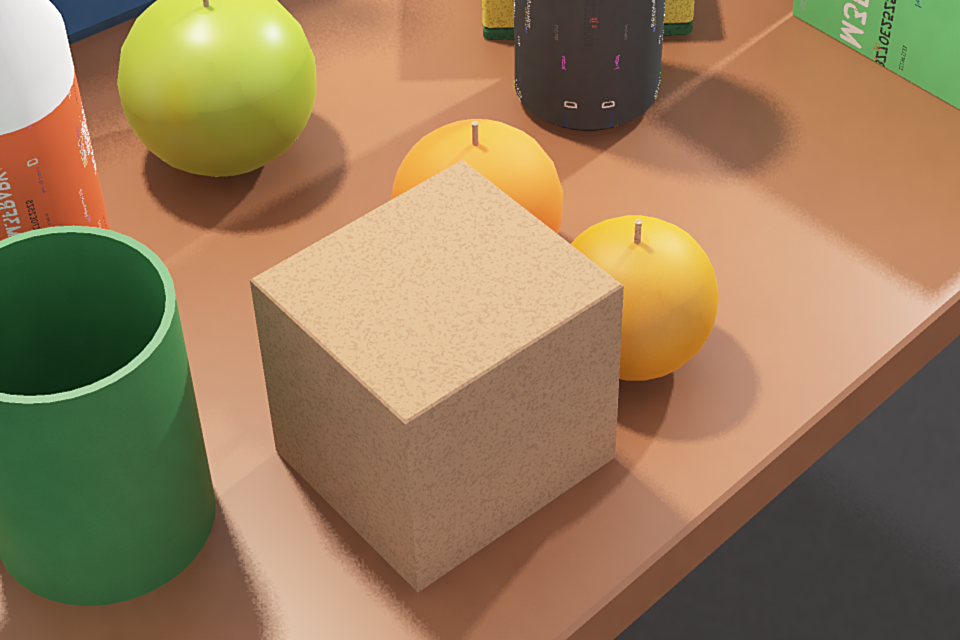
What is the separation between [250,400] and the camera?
2.301 ft

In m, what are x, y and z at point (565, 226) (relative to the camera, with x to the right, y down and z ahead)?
(0.035, -0.038, 0.764)

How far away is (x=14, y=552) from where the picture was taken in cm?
62.8

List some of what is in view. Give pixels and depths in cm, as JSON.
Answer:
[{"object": "box", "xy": [441, 369], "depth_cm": 58.9}]

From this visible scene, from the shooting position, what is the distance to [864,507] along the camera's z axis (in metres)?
1.735

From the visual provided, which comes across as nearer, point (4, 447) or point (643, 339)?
point (4, 447)

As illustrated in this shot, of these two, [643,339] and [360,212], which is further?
[360,212]

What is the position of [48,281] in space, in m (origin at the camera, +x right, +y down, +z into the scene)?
(-0.146, -0.013, 0.628)

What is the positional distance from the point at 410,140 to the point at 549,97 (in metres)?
0.063

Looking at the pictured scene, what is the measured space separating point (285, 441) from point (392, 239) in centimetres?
9.1

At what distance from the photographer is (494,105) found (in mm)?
819

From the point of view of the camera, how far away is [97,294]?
24.98 inches

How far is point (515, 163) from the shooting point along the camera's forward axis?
703 millimetres

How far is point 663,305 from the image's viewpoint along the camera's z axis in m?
0.665

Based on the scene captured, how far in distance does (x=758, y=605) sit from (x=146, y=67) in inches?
41.61

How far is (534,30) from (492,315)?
206mm

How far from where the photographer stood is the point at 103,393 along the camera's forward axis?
568 mm
